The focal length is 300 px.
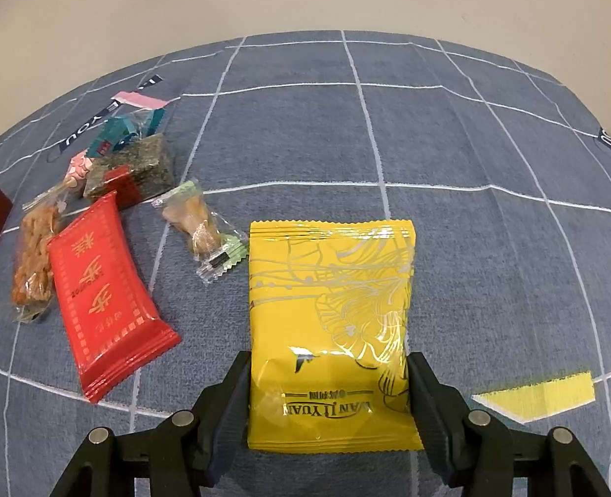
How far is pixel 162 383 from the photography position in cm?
11.9

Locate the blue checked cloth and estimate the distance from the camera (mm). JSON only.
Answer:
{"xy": [479, 144], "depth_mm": 193}

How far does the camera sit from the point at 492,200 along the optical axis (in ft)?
0.536

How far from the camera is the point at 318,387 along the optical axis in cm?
9.9

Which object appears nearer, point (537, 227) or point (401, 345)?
point (401, 345)

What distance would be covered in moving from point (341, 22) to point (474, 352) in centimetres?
40.3

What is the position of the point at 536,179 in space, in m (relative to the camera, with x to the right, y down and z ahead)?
(0.169, -0.057, 0.175)

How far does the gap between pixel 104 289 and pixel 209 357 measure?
0.066 m

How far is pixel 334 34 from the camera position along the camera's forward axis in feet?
1.043

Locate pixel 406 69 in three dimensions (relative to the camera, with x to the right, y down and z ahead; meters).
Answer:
(0.097, -0.185, 0.258)

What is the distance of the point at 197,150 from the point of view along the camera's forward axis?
0.202m

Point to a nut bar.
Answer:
(33,262)

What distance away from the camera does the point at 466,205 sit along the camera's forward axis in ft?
0.529

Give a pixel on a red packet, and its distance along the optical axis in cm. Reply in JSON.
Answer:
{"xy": [104, 302], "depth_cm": 12.6}

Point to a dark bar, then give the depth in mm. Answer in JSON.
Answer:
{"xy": [134, 173], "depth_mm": 162}

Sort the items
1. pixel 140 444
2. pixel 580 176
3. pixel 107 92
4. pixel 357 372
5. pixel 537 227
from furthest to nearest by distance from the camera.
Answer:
pixel 107 92
pixel 580 176
pixel 537 227
pixel 357 372
pixel 140 444

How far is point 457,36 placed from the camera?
1.012 ft

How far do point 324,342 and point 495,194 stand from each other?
14.8 centimetres

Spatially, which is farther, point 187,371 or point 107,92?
point 107,92

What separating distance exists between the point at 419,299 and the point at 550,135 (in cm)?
24.0

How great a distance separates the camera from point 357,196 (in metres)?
0.168

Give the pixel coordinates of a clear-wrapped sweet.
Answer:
(201, 227)
